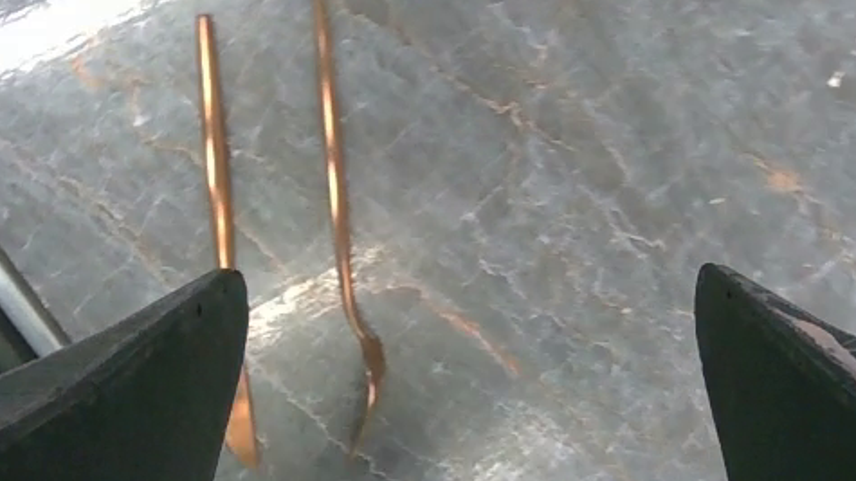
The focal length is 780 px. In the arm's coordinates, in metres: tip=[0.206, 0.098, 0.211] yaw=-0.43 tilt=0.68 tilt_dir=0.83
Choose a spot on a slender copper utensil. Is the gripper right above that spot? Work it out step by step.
Slender copper utensil: pixel (372, 348)
Going straight down, the gripper lands at: (358, 127)
Gap right in the image ≈ 0.002 m
Gap up in the image ≈ -0.108 m
Image right, in the arm's axes = (cos(yaw), sin(yaw)) = (cos(-0.43), sin(-0.43)) = (0.909, -0.417)
Image up, in the arm's axes = (-sin(yaw), cos(yaw)) = (0.417, 0.909)
Move = gap right * image right + gap up * image up = 0.002 * (0.909, -0.417) + (-0.108) * (0.417, 0.909) = (-0.043, -0.099) m
Target = tip + move = (0.206, 0.098) + (-0.043, -0.099) = (0.163, -0.001) m
Length of the move = sqrt((-0.043)^2 + (-0.099)^2) = 0.108 m
Lined up (within 0.02 m)? 0.108 >= 0.02, so no
